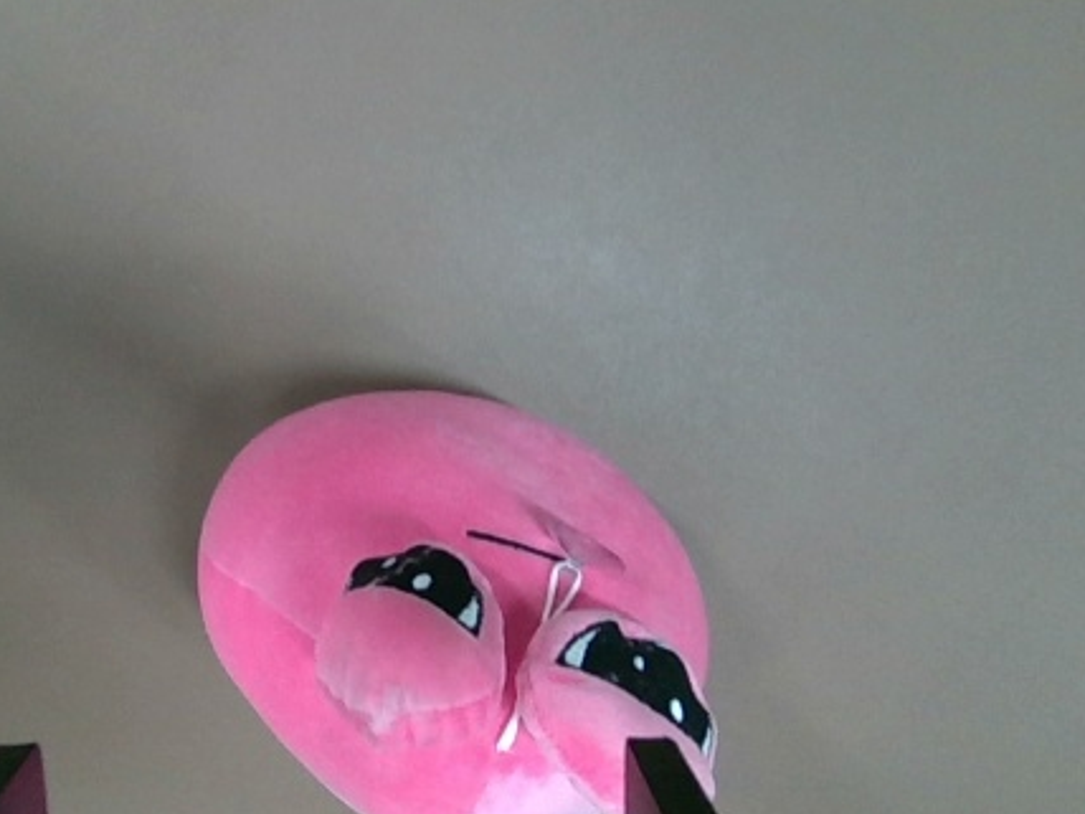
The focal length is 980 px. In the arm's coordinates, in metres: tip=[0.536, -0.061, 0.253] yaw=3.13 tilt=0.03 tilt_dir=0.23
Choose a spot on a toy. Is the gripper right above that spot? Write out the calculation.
Toy: at (434, 614)
Where the gripper would land: (365, 604)
Error right in the image ≈ 0.017 m
Error up in the image ≈ -0.003 m
Image right, in the arm's axes = (cos(yaw), sin(yaw)) = (cos(3.13), sin(3.13)) = (-1.000, 0.012)
Image up, in the arm's axes = (-sin(yaw), cos(yaw)) = (-0.012, -1.000)
Move = error right × image right + error up × image up = 0.017 × (-1.000, 0.012) + (-0.003) × (-0.012, -1.000) = (-0.017, 0.003) m
Target = tip + move = (0.536, -0.061) + (-0.017, 0.003) = (0.519, -0.058) m
Length of the move = √((-0.017)² + 0.003²) = 0.017 m
Lined up (within 0.02 m)? 0.017 < 0.02, so yes
